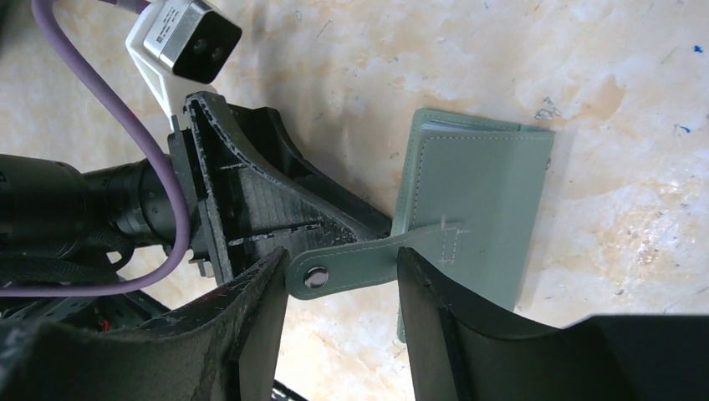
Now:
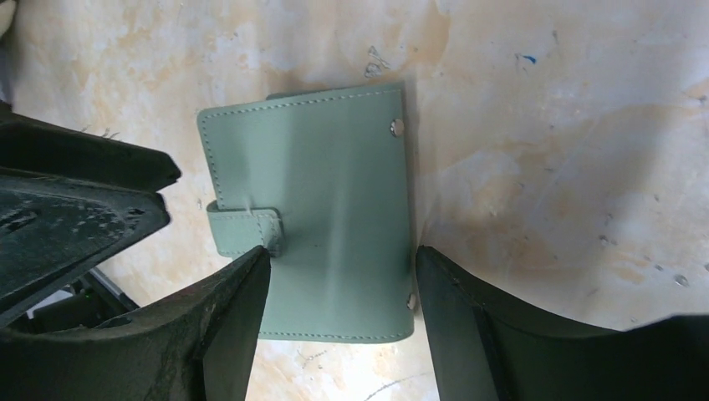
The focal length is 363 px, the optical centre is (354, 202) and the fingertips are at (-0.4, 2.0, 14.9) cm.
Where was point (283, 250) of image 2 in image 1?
[457, 257]
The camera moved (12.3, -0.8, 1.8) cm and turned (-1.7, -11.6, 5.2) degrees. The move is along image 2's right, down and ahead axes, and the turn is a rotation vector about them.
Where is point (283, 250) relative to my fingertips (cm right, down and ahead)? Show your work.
In image 1: (457, 257)
Lens distortion: small
Without the rotation = (457, 257) rotated by (1.7, 11.6, -5.2) degrees = (546, 236)
Disparity in x = 546 - 283 = 263 px
Pixels from centre = 546 - 354 = 192 px
Depth = (focal length × move right - pixels from centre × move ahead) / disparity = (363 × 12.3 - 192 × 1.8) / 263 = (4464.9 - 345.6) / 263 = 4119.3 / 263 = 15.7 cm
Right of the camera = (x - centre x) × depth / focal length = (283 - 354) × 15.7 / 363 = -3.1 cm
Down from the camera = (y - centre y) × depth / focal length = (250 - 202) × 15.7 / 363 = 2.1 cm
Offset = (right, down, depth) - fingertips = (-3.1, 2.1, 15.7) - (-0.4, 2.0, 14.9) = (-2.7, 0.1, 0.8) cm
Between the fingers? maybe
